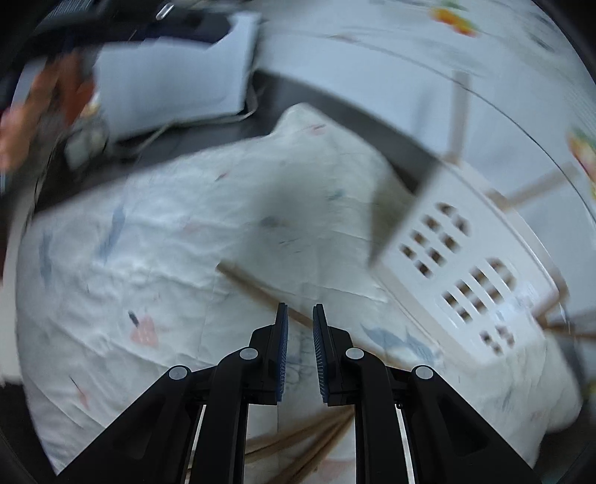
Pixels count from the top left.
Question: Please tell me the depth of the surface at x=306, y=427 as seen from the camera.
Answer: approx. 13.1 cm

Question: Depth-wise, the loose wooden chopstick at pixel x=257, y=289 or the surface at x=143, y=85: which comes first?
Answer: the loose wooden chopstick at pixel x=257, y=289

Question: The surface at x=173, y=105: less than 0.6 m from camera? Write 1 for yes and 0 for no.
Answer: 1

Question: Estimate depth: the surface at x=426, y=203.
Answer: approx. 15.9 cm

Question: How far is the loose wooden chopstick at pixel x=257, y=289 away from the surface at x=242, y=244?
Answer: approx. 5.1 cm

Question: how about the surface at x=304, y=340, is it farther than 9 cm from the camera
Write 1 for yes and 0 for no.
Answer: 1

